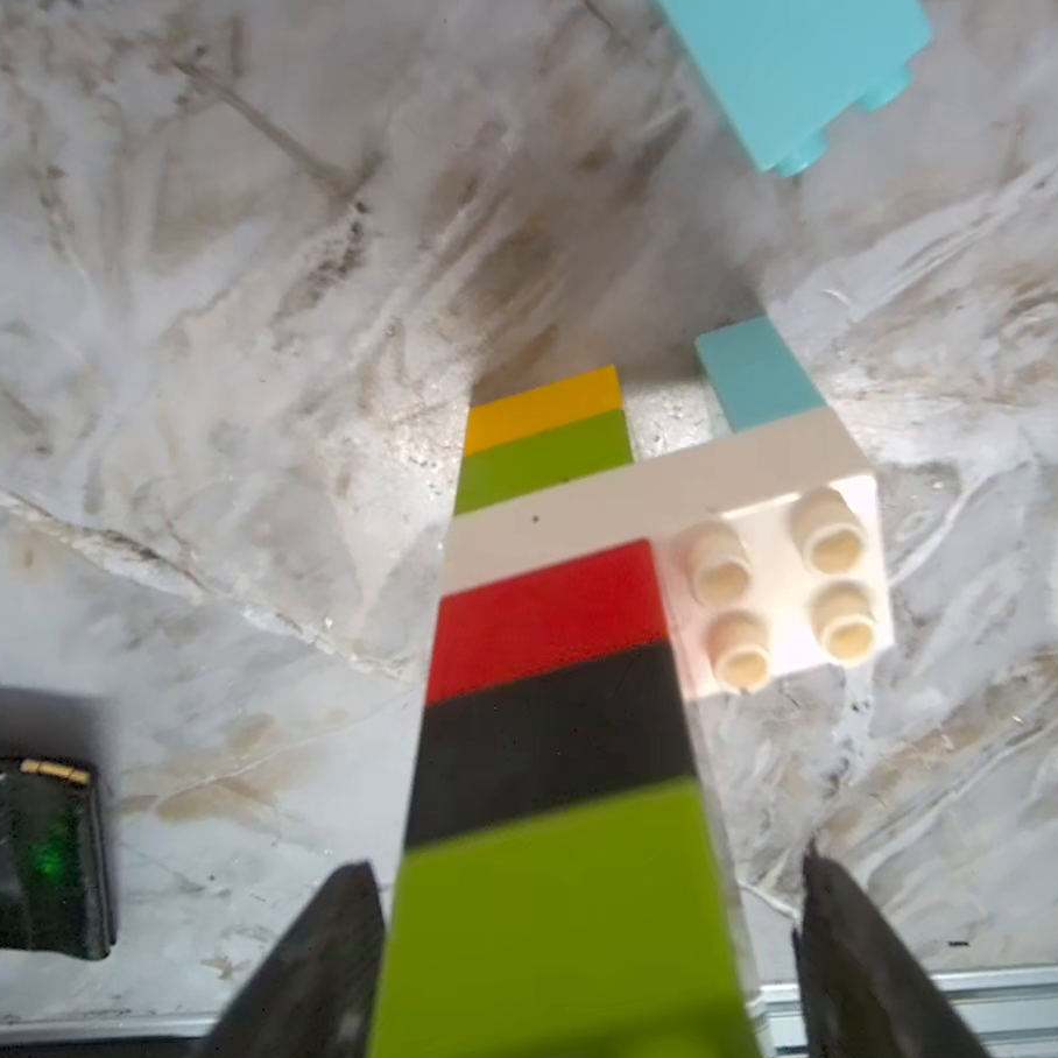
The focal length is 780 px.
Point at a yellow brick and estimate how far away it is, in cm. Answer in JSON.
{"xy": [578, 396], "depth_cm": 15.6}
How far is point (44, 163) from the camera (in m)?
0.143
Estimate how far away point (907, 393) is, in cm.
17.6
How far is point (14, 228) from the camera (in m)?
0.148
